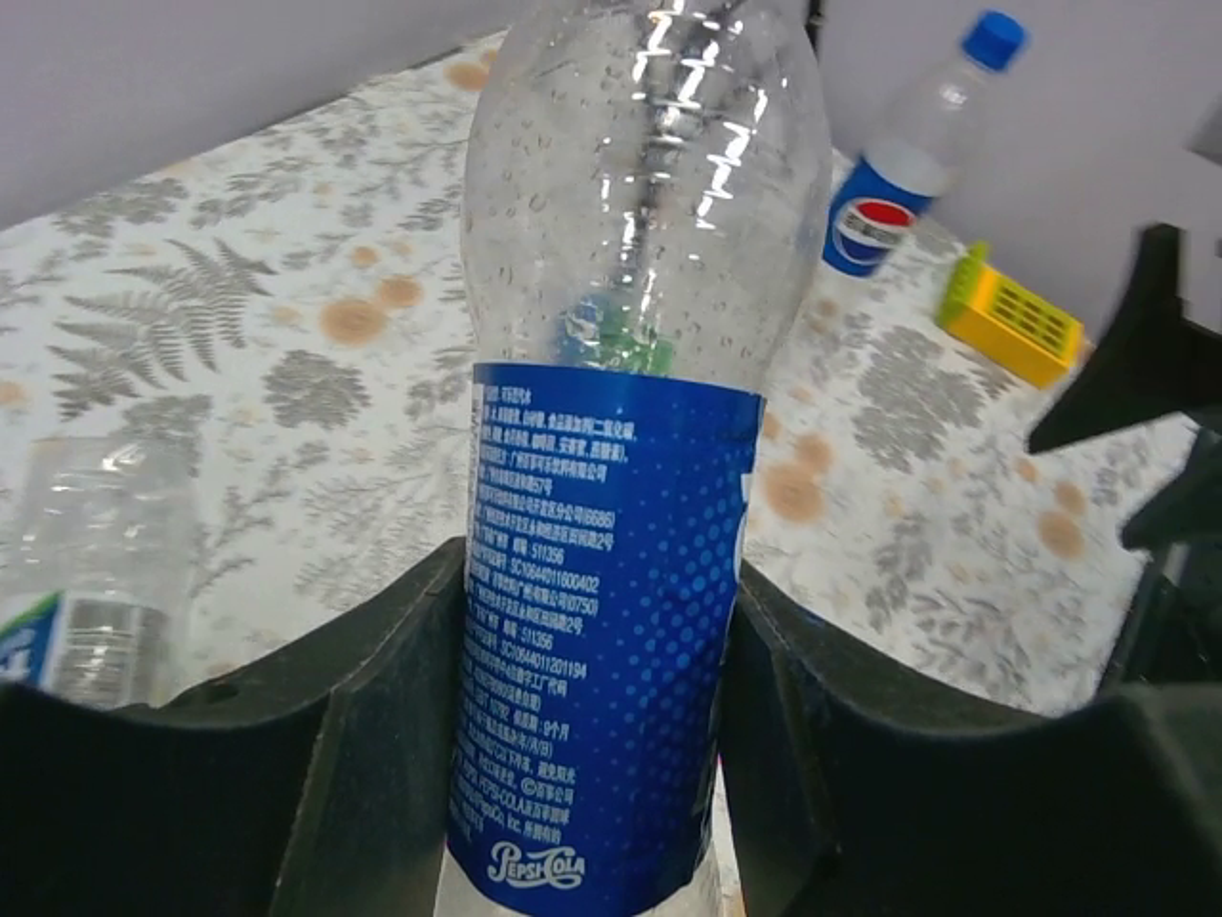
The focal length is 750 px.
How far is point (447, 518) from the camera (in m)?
0.438
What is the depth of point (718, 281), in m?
0.122
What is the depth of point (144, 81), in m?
0.482
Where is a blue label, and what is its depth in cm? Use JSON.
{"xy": [613, 476], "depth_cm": 10.1}
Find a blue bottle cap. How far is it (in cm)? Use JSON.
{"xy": [995, 39], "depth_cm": 40.8}
